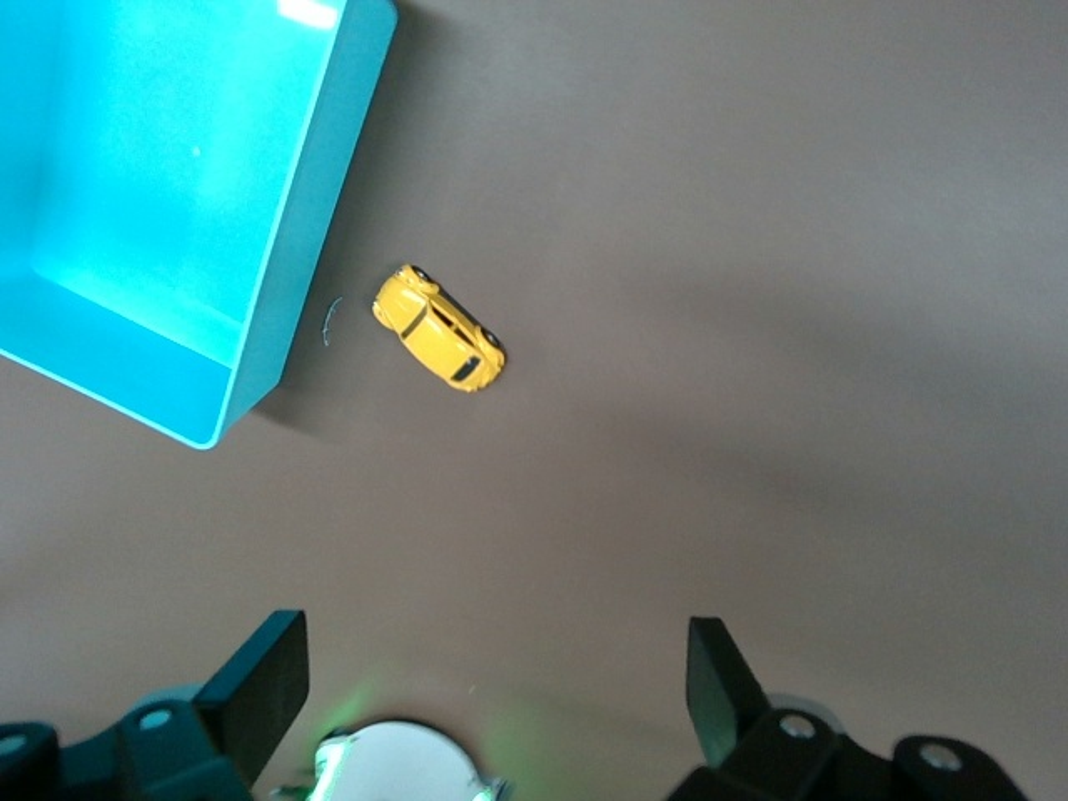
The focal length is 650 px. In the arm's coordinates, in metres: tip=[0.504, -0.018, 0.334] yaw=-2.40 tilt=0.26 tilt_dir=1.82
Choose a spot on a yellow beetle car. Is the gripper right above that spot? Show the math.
Yellow beetle car: at (413, 307)
Going straight down, the gripper lands at: (582, 346)
Gap right in the picture ≈ -0.120 m
Gap up in the picture ≈ 0.034 m
Picture right, in the arm's axes = (cos(yaw), sin(yaw)) = (cos(-2.40), sin(-2.40)) = (-0.737, -0.675)
Picture up, in the arm's axes = (-sin(yaw), cos(yaw)) = (0.675, -0.737)
Move = gap right × picture right + gap up × picture up = -0.120 × (-0.737, -0.675) + 0.034 × (0.675, -0.737) = (0.111, 0.056) m
Target = tip + move = (0.504, -0.018) + (0.111, 0.056) = (0.615, 0.038) m
Distance to move = √(0.111² + 0.056²) = 0.124 m
Lined up (within 0.02 m)? 0.124 ≥ 0.02, so no
